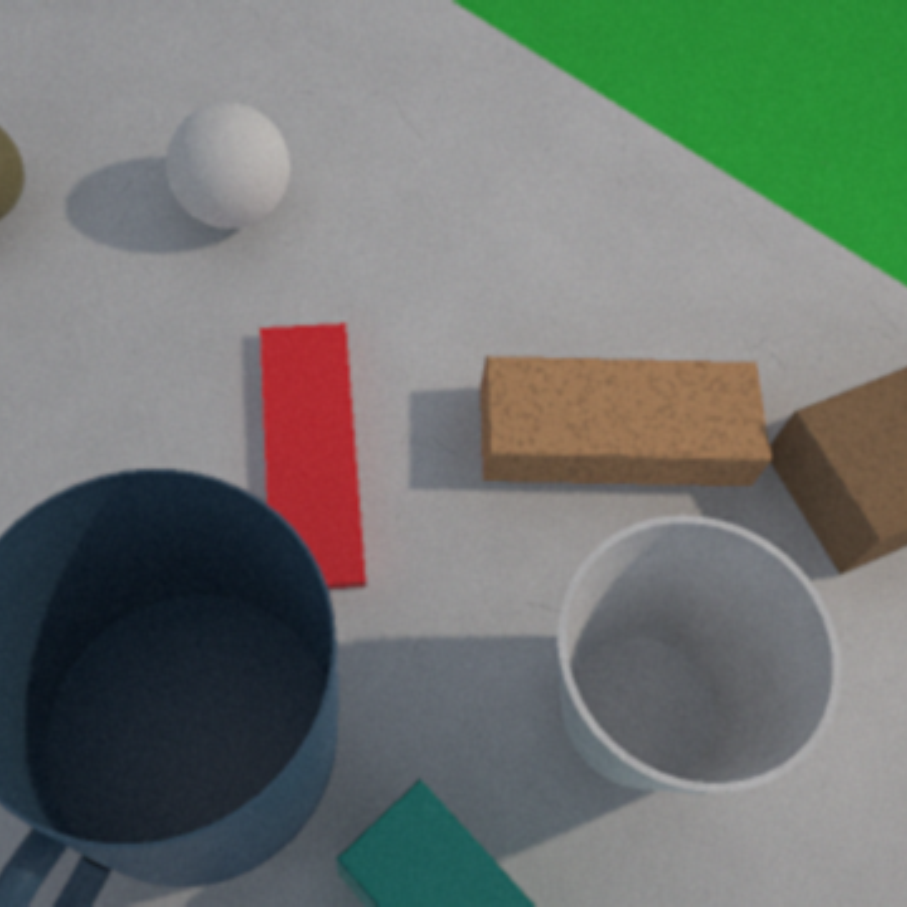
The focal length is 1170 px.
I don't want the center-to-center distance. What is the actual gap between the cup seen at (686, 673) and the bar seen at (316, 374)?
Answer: 2.8 in
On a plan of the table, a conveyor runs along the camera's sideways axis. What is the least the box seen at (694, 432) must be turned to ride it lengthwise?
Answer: 1 degree
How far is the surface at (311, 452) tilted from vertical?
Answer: 90 degrees
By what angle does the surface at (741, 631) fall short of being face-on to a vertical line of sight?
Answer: 80 degrees
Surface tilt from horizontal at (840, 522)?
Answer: 90 degrees
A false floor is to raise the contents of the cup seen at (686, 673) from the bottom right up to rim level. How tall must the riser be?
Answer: 2.8 in
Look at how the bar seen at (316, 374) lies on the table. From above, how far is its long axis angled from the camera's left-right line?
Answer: 84 degrees
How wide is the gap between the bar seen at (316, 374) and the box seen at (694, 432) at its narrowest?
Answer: 1.7 in
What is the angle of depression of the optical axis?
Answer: 64 degrees
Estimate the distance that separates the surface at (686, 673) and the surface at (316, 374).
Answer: 6.5 in
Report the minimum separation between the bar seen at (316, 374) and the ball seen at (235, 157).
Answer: 1.6 in
